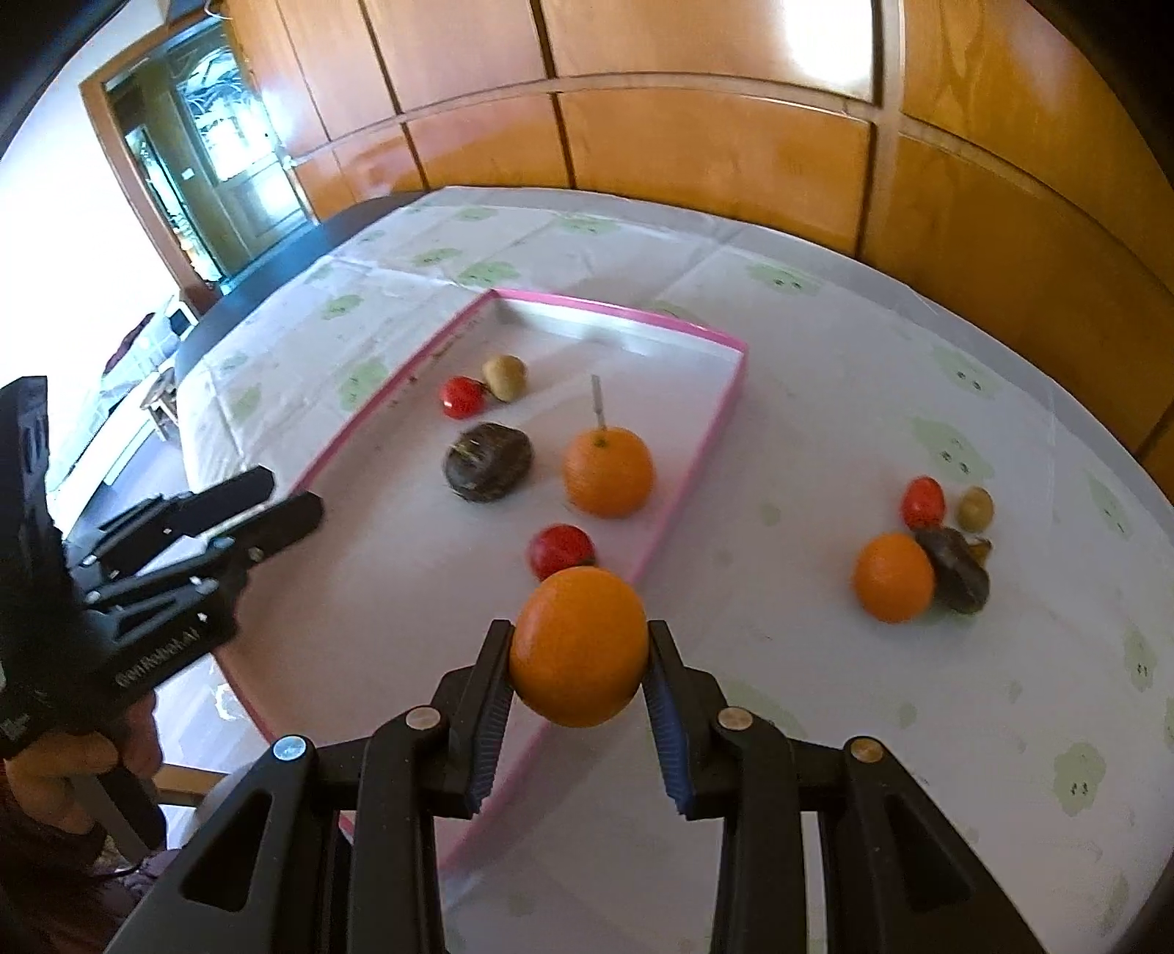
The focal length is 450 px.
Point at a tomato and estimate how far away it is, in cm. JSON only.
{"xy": [562, 551], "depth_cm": 18.2}
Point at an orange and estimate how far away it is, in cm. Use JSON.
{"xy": [578, 646], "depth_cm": 9.7}
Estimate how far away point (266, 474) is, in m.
0.183
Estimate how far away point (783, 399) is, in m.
0.241
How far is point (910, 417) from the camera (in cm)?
22.4
